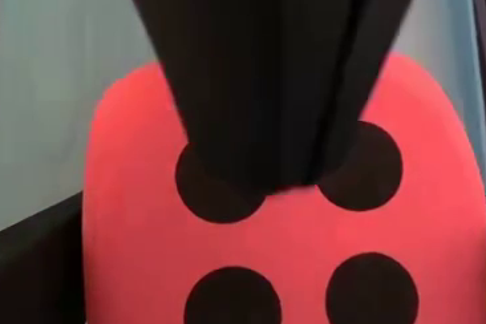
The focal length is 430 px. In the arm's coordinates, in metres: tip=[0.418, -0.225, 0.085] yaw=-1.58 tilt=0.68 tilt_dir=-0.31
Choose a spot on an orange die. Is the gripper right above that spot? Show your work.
Orange die: at (283, 259)
Spot straight below the gripper: (273, 201)
Offset right in the picture ≈ -0.003 m
Offset up in the picture ≈ -0.014 m
Picture right, in the arm's axes = (cos(yaw), sin(yaw)) = (cos(-1.58), sin(-1.58)) = (-0.009, -1.000)
Picture up, in the arm's axes = (-sin(yaw), cos(yaw)) = (1.000, -0.009)
Move = offset right * picture right + offset up * picture up = -0.003 * (-0.009, -1.000) + (-0.014) * (1.000, -0.009) = (-0.014, 0.003) m
New position = tip + move = (0.418, -0.225) + (-0.014, 0.003) = (0.404, -0.222) m
Distance to move = sqrt((-0.014)^2 + 0.003^2) = 0.014 m
Lined up (within 0.02 m)? 0.014 < 0.02, so yes
